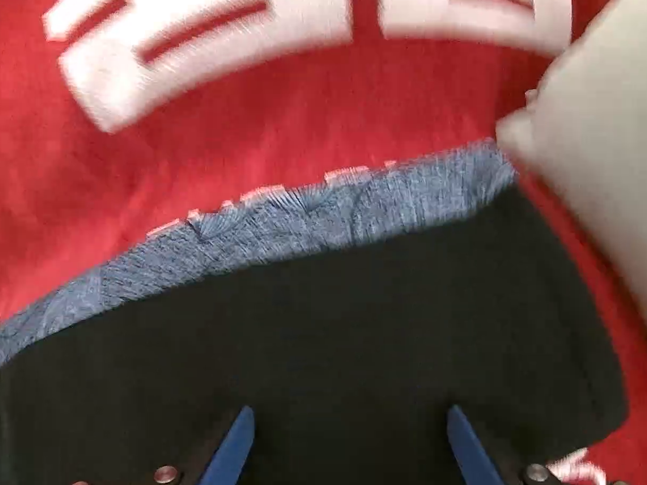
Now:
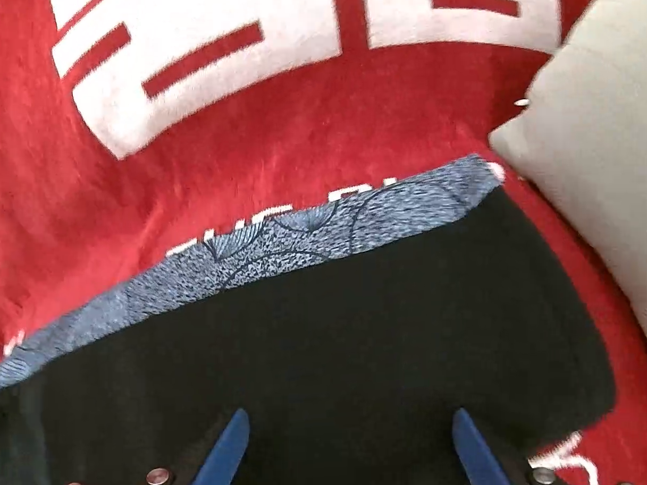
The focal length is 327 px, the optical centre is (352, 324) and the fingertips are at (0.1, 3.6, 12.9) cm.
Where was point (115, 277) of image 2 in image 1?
[93, 258]
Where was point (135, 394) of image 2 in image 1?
[115, 384]
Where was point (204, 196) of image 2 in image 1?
[192, 177]
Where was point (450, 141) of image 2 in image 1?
[455, 134]
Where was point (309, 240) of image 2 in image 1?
[304, 222]
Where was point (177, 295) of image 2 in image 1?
[155, 278]
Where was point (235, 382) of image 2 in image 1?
[228, 372]
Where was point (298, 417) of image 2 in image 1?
[300, 411]
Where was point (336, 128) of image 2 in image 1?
[336, 113]
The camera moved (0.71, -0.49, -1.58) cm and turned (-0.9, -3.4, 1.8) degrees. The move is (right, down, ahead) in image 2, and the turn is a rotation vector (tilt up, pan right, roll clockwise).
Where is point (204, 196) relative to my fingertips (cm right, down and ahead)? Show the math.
Same point in image 1: (192, 177)
Lens distortion: too large to triangulate
Estimated depth ≈ 19.8 cm
Right of the camera ≈ -10.3 cm
Down from the camera ≈ -8.9 cm
Offset = (right, down, depth) − fingertips = (-10.3, -8.9, 19.8) − (0.1, 3.6, 12.9) = (-10.4, -12.5, 6.9) cm
Between the fingers? no
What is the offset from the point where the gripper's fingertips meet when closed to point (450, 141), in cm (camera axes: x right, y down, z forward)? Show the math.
Same point in image 1: (455, 134)
Lens distortion: large, but it has little effect on this depth
Without the rotation = (455, 134) rotated by (0.9, 3.4, -1.8) degrees = (472, 120)
Disparity in x = 472 − 450 = 22 px
Pixels from centre = 472 − 352 = 120 px
Depth = (focal length × move right − pixels from centre × move ahead) / disparity = (327 × 0.71 − 120 × (-1.58)) / 22 = (232.17 − (-189.6)) / 22 = 421.77 / 22 = 19.2 cm
Right of the camera ≈ 6.8 cm
Down from the camera ≈ -12.6 cm
Offset = (right, down, depth) − fingertips = (6.8, -12.6, 19.2) − (0.1, 3.6, 12.9) = (6.7, -16.2, 6.3) cm
Between the fingers? no
